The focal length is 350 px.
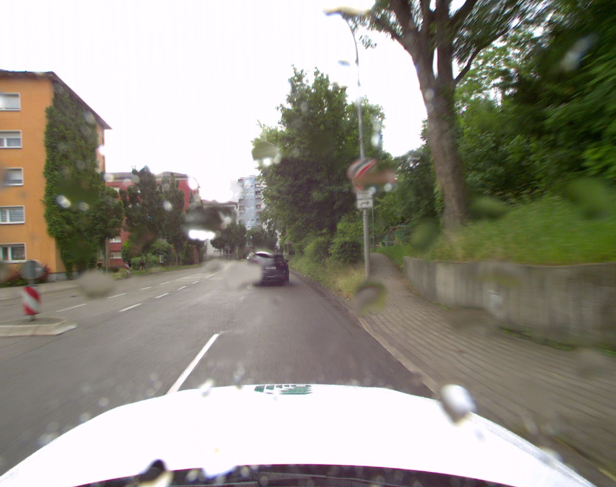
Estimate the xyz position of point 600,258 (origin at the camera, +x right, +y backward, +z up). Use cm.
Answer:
(380, -494, -20)

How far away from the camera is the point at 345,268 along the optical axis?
14.8 metres

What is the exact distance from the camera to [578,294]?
4902mm

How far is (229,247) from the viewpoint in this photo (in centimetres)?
7657

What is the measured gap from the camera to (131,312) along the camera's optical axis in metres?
8.69

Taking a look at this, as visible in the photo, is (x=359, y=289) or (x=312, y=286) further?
(x=312, y=286)

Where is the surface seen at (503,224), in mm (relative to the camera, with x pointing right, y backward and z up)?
(3973, -7593, 383)

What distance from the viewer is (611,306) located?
4664 millimetres

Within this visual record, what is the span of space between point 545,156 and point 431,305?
5167 mm

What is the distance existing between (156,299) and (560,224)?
1112 centimetres

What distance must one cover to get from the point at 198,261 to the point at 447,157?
165ft

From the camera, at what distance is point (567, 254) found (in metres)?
5.23

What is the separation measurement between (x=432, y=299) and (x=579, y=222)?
377 cm

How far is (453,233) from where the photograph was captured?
7801 mm

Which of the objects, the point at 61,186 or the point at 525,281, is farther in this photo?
the point at 61,186

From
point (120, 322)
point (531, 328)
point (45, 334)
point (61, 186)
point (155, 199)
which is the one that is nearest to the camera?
point (531, 328)

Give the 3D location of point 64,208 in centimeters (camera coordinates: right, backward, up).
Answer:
(-1897, -2548, 263)

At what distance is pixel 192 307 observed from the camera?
962cm

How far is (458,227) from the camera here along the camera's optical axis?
790cm

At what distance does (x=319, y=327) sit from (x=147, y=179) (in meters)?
32.9

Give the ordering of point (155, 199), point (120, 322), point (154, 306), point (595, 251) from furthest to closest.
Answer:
point (155, 199)
point (154, 306)
point (120, 322)
point (595, 251)

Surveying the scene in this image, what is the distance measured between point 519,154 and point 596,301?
21.6 ft
